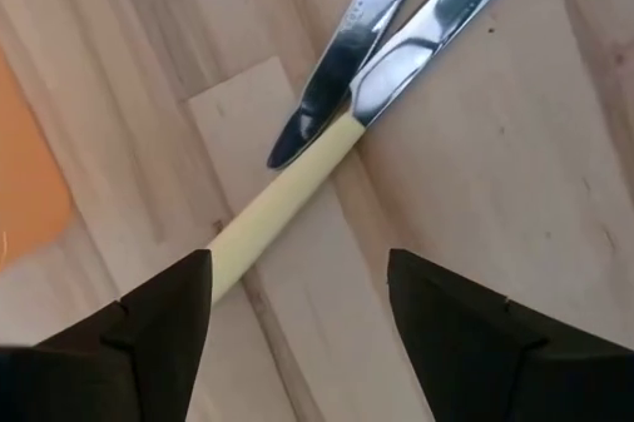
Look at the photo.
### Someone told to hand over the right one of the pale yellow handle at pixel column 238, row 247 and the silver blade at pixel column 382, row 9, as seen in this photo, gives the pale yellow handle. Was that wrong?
yes

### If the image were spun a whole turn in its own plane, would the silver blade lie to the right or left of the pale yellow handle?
right

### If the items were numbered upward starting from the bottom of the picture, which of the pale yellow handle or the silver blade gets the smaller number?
the pale yellow handle

